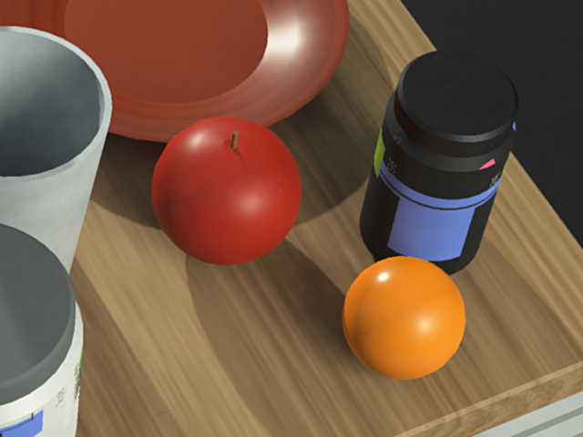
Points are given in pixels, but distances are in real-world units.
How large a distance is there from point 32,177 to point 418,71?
0.189 metres

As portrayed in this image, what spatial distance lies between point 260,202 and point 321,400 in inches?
3.76

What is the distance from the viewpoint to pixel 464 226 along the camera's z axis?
95.3 centimetres

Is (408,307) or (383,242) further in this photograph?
(383,242)

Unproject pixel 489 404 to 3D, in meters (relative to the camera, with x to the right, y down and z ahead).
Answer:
(0.093, 0.087, 0.951)

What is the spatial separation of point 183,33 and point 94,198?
11.9 cm

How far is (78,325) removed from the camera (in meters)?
0.784

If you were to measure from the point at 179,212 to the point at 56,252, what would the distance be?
6.1 centimetres

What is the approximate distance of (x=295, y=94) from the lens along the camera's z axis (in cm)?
102.7

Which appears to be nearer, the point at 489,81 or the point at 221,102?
the point at 489,81

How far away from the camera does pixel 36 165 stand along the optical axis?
3.132ft

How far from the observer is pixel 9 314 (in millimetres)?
761

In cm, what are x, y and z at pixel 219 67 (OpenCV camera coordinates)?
(-3.7, -7.8, 105.1)

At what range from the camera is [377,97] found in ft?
3.470

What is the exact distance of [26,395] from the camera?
0.755 m

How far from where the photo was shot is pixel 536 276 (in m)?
0.998

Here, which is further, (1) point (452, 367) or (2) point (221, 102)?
(2) point (221, 102)
